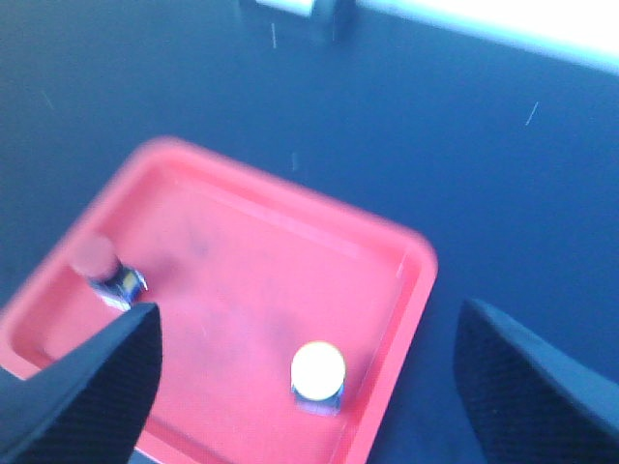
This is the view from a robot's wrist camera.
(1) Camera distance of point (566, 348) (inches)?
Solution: roughly 16.8 in
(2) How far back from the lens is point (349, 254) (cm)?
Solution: roughly 47.8 cm
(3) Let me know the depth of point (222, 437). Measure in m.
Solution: roughly 0.394 m
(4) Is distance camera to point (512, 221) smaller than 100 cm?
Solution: yes
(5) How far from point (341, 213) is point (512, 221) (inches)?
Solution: roughly 7.1 in
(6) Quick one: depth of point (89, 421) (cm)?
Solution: roughly 7.2 cm
